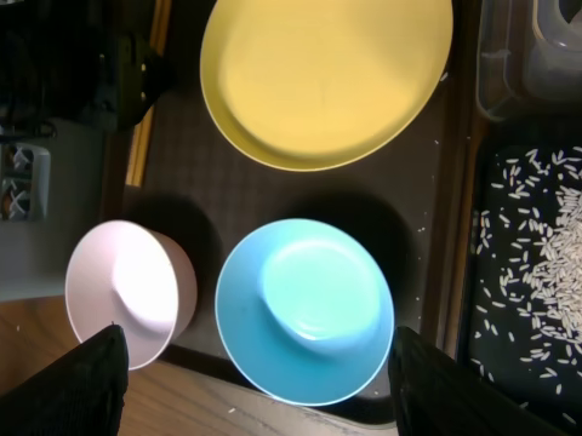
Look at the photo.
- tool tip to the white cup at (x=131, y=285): 294mm
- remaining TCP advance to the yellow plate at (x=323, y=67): 245mm
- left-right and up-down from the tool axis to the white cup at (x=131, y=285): 115mm to the left, then 139mm down
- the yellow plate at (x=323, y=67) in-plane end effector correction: 51mm to the right, then 51mm up
